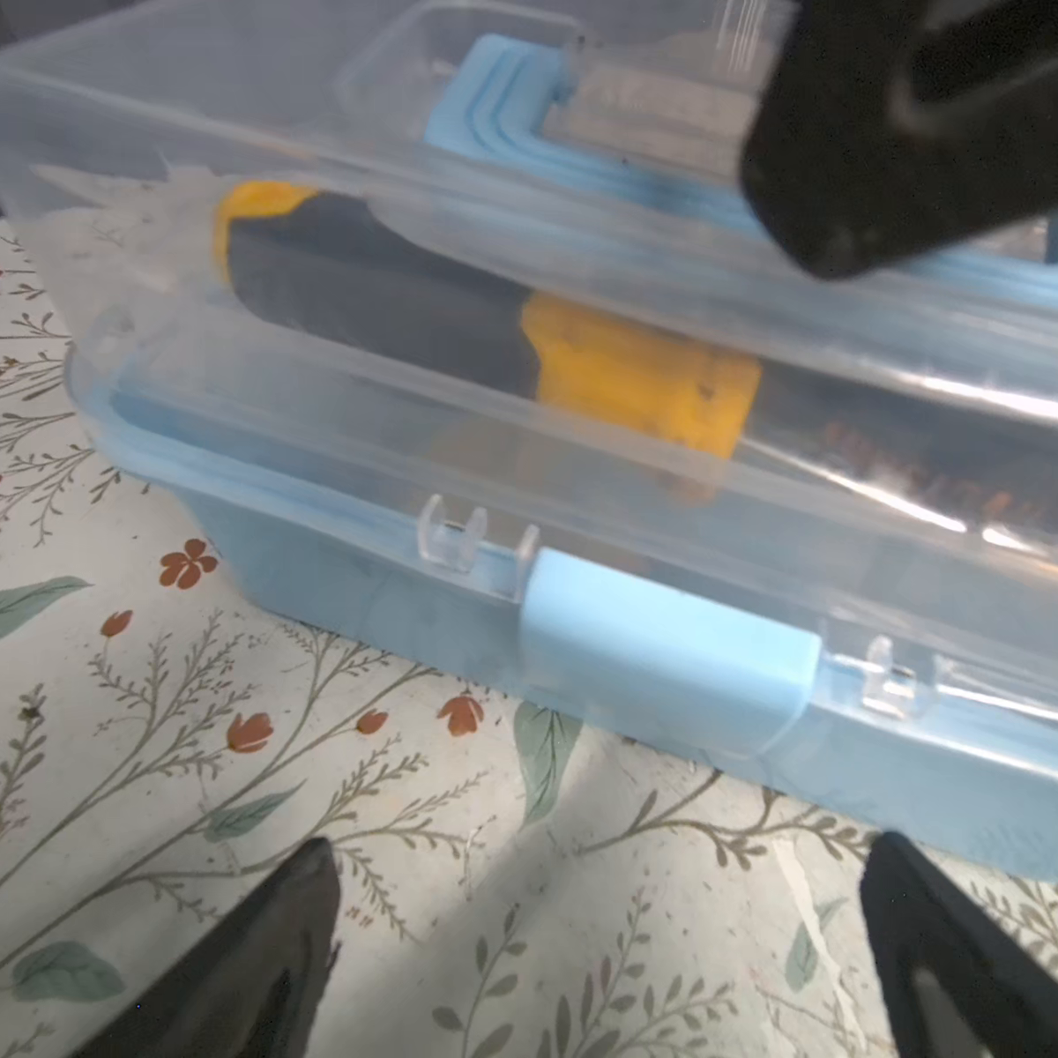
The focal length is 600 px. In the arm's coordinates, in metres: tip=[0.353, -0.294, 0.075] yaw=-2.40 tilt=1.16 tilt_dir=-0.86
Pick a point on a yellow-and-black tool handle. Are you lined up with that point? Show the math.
Yellow-and-black tool handle: at (321, 270)
Spot straight below the gripper: (579, 935)
Gap right in the picture ≈ -0.050 m
Gap up in the picture ≈ 0.077 m
Picture right, in the arm's axes = (cos(yaw), sin(yaw)) = (cos(-2.40), sin(-2.40)) = (-0.737, -0.675)
Picture up, in the arm's axes = (-sin(yaw), cos(yaw)) = (0.675, -0.737)
Move = gap right * picture right + gap up * picture up = -0.050 * (-0.737, -0.675) + 0.077 * (0.675, -0.737) = (0.089, -0.023) m
New position = tip + move = (0.353, -0.294) + (0.089, -0.023) = (0.442, -0.317) m
Distance to move = sqrt(0.089^2 + (-0.023)^2) = 0.092 m
Lined up (within 0.02 m)? 0.092 >= 0.02, so no
